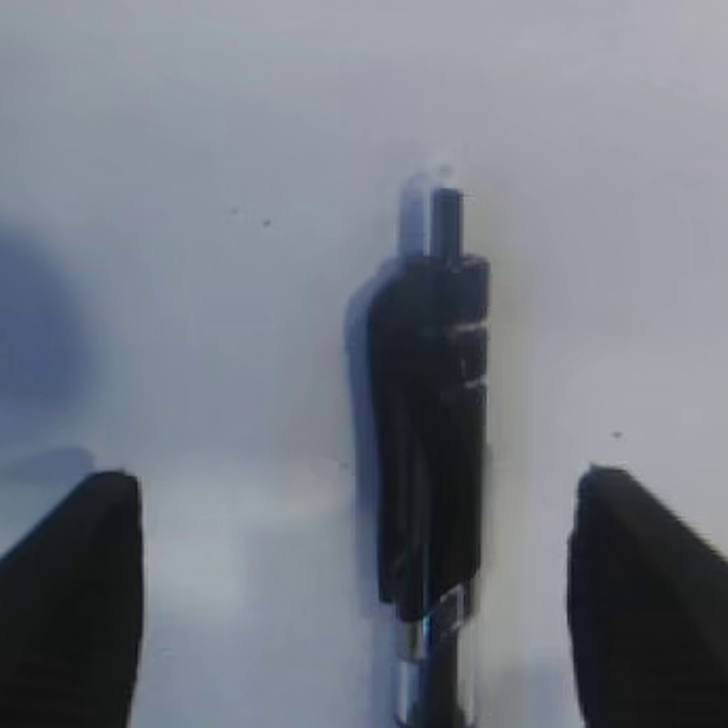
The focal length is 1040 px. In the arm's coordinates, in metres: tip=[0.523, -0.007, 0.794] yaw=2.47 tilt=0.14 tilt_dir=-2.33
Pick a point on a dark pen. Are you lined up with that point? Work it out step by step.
Dark pen: pixel (426, 322)
Going straight down, the gripper lands at: (355, 474)
Offset right in the image ≈ 0.008 m
Offset up in the image ≈ 0.023 m
Image right, in the arm's axes = (cos(yaw), sin(yaw)) = (cos(2.47), sin(2.47)) = (-0.783, 0.622)
Image up, in the arm's axes = (-sin(yaw), cos(yaw)) = (-0.622, -0.783)
Move = offset right × image right + offset up × image up = 0.008 × (-0.783, 0.622) + 0.023 × (-0.622, -0.783) = (-0.021, -0.013) m
Target = tip + move = (0.523, -0.007) + (-0.021, -0.013) = (0.502, -0.020) m
Distance to move = √((-0.021)² + (-0.013)²) = 0.025 m
Lined up (within 0.02 m)? 0.025 ≥ 0.02, so no
